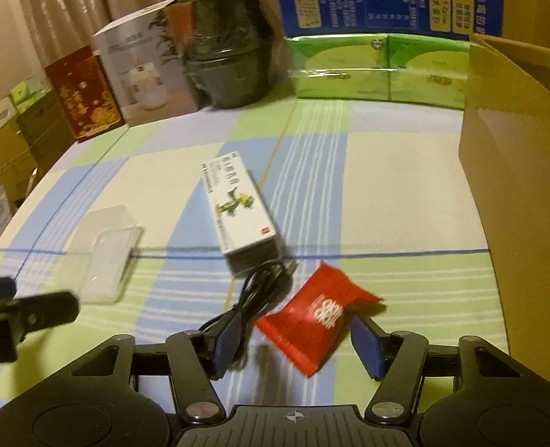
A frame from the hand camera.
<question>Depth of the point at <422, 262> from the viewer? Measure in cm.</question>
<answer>20cm</answer>
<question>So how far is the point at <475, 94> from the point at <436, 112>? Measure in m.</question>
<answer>0.15m</answer>
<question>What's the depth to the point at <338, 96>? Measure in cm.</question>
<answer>39cm</answer>
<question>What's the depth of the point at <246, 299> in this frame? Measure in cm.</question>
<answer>19cm</answer>
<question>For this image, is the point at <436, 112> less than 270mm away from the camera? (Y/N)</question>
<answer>N</answer>
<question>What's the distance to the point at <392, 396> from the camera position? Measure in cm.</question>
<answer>6cm</answer>
